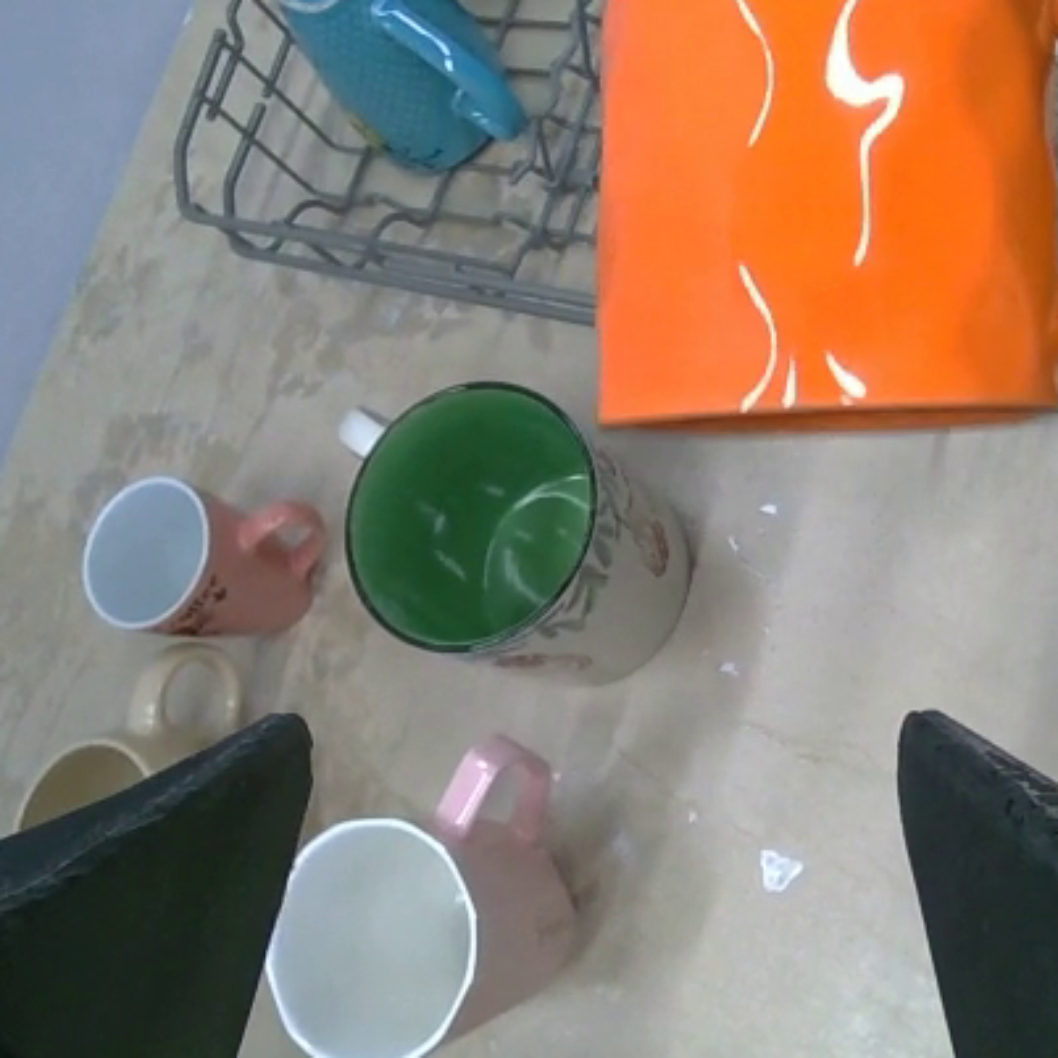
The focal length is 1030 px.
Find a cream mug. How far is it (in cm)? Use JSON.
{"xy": [109, 764], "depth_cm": 44.1}
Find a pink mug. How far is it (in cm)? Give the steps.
Position in the image: (180, 561)
Opposite edges: (187, 635), (214, 498)
Span in pixels = sqrt((214 - 187)^2 + (635 - 498)^2) = 140 px
Physical span ≈ 6.1 cm
Depth = focal length * physical span / span in pixels = 1030 * 6.1 / 140 = 44.9 cm
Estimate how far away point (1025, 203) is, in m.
0.159
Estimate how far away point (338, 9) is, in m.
0.447
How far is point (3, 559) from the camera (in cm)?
59.6
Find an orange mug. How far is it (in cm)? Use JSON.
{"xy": [830, 206], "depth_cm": 15.4}
